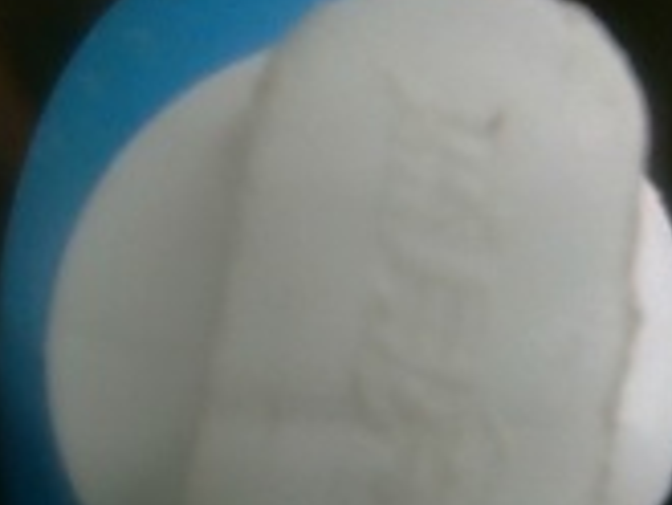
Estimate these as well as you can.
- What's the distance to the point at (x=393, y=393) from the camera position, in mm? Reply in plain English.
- The point at (x=393, y=393) is at a depth of 63 mm.
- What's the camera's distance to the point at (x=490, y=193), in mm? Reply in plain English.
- The distance between the lens and the point at (x=490, y=193) is 63 mm.
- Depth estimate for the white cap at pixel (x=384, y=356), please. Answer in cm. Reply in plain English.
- The depth of the white cap at pixel (x=384, y=356) is 6.2 cm.
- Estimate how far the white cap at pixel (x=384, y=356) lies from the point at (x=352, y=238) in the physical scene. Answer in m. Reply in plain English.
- The vector from the point at (x=352, y=238) to the white cap at pixel (x=384, y=356) has a length of 0.008 m.
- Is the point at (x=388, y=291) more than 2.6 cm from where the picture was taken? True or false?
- True
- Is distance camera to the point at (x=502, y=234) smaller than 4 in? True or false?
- True
